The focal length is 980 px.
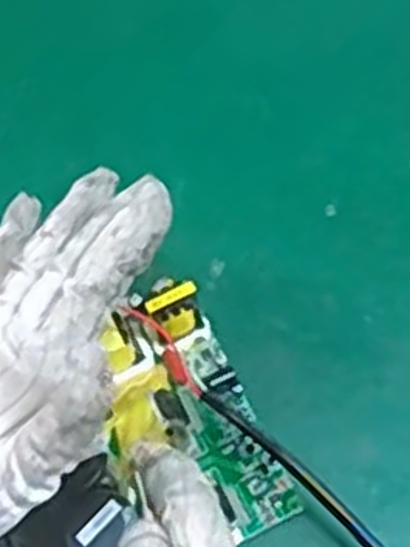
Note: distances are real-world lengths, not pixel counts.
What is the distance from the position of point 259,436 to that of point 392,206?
0.137 m

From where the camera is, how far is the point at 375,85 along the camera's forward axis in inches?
20.89

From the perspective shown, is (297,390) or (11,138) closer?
(297,390)

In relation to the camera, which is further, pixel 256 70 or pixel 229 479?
pixel 256 70

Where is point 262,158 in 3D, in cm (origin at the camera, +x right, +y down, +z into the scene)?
(3.0, -6.1, 51.4)

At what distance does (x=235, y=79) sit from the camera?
54.1cm

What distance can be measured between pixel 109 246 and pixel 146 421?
0.278ft

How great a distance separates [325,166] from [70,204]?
15.1 cm

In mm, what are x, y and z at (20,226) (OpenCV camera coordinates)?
(-80, -21, 433)

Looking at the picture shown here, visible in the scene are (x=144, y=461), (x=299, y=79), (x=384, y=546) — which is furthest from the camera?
(x=299, y=79)

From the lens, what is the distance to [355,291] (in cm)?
47.3

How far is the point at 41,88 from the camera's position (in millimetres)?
550

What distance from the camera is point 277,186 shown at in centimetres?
50.5

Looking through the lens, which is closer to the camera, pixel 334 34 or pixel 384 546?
pixel 384 546

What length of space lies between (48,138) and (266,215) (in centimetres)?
13.1

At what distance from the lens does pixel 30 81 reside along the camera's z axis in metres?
0.552

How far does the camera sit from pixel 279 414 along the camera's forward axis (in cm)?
44.6

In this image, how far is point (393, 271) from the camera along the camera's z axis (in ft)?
1.559

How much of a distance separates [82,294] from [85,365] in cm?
5.7

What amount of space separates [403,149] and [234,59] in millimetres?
112

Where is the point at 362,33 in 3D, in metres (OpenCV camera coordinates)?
(0.091, -0.139, 0.549)

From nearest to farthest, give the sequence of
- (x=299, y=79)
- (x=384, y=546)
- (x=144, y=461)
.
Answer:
(x=144, y=461), (x=384, y=546), (x=299, y=79)

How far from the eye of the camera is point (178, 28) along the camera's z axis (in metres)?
0.559
